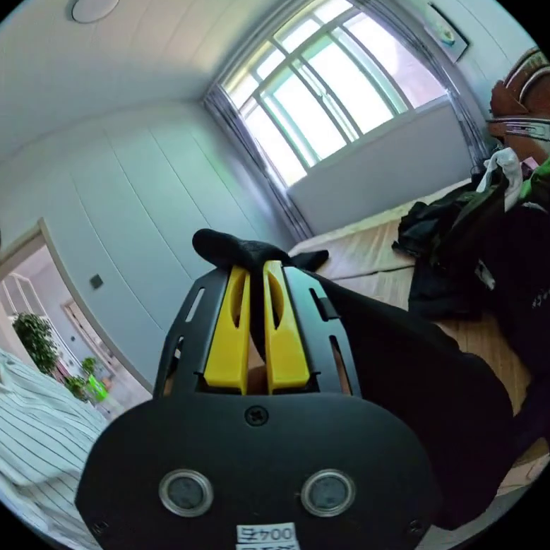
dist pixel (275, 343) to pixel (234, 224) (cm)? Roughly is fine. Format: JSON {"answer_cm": 262}
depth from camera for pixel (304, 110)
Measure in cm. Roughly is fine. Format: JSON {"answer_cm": 216}
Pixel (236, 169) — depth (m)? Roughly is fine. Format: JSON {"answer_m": 2.74}
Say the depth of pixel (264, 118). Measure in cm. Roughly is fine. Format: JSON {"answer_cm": 251}
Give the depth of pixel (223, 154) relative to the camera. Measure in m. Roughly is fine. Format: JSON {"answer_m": 2.65}
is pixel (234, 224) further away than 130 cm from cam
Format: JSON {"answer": true}
